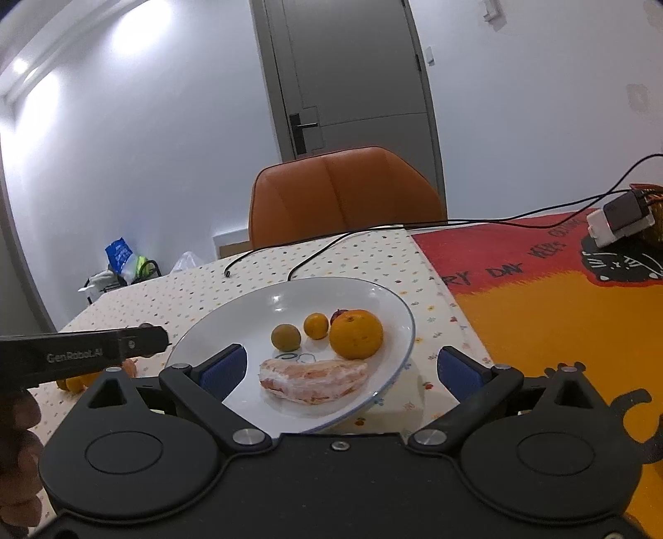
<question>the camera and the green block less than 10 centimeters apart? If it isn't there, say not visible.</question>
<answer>not visible</answer>
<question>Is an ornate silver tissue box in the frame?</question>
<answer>No.</answer>
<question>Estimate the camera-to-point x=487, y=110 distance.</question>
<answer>Roughly 99.3 centimeters.</answer>
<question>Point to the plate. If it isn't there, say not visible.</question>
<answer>x=256, y=315</answer>
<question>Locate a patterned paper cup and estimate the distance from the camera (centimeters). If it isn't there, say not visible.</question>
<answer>not visible</answer>
